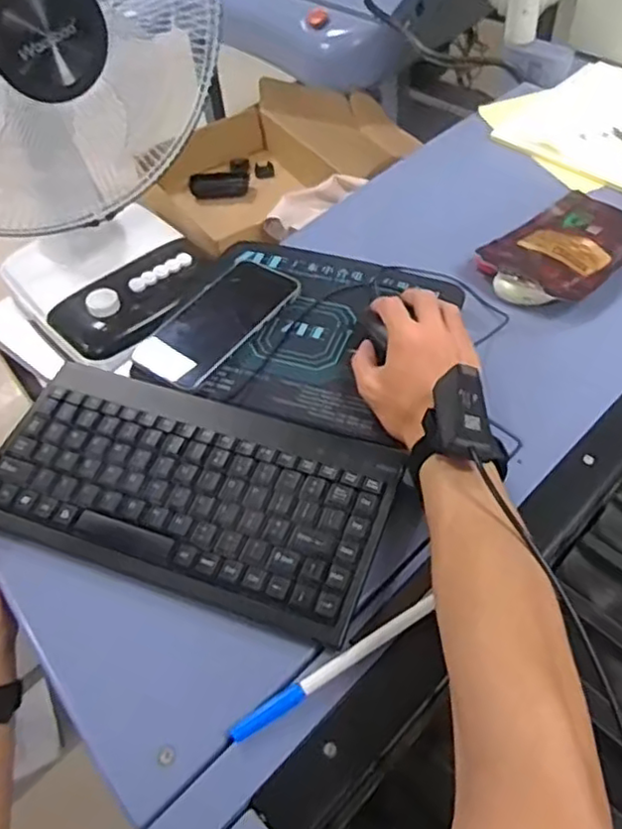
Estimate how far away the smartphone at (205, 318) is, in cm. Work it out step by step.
Opposite edges: (154, 378), (272, 269)
True size across the view ≈ 14.6 cm
Size in the image = √((272 - 154)² + (378 - 269)²) = 161 px
Focal length ≈ 660 px
Depth = focal length × true size / size in the image = 660 × 14.6 / 161 = 59.9 cm
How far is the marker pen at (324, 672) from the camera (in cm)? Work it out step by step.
Opposite edges: (229, 739), (434, 597)
True size across the view ≈ 15.4 cm
Size in the image = √((434 - 229)² + (739 - 597)²) = 249 px
Depth = focal length × true size / size in the image = 660 × 15.4 / 249 = 40.8 cm
